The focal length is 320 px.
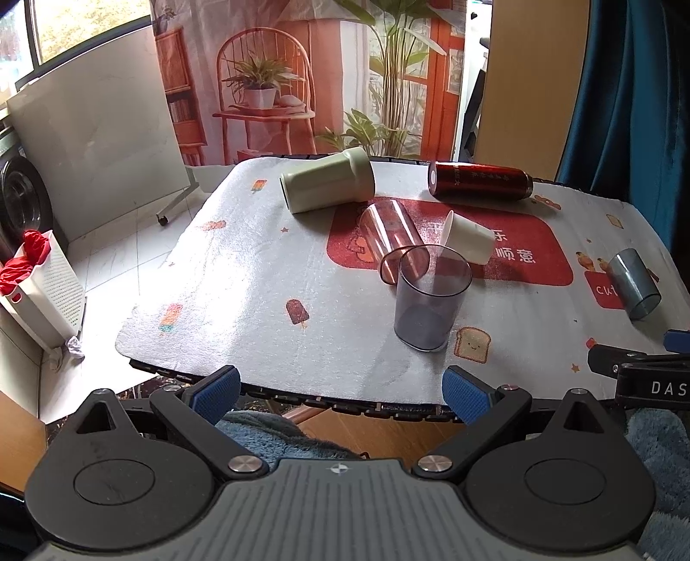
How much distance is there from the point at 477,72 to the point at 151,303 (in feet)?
4.477

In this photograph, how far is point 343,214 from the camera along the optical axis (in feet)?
1.614

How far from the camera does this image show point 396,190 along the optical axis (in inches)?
21.38

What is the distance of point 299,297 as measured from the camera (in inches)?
14.99

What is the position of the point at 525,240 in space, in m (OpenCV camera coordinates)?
(0.294, -0.084, 0.451)

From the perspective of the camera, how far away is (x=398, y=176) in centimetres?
57.8

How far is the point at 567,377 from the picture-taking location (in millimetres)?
292

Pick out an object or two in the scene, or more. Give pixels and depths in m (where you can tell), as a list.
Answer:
- grey transparent cup (431, 302)
- pink transparent cup (390, 240)
- pale green mug (328, 186): 0.458 m

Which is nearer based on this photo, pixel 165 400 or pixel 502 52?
pixel 165 400

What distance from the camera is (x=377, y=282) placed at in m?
0.396

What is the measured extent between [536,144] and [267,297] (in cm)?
81.5

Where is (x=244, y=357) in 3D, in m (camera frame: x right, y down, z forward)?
(-0.103, 0.068, 0.326)

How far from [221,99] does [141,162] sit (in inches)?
27.69

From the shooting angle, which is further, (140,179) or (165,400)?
(140,179)

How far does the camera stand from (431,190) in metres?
0.524

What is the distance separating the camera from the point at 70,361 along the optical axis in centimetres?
85.5

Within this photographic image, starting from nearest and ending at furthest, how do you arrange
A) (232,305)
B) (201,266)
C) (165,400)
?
(165,400) < (232,305) < (201,266)

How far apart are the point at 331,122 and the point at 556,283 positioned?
3.039 feet
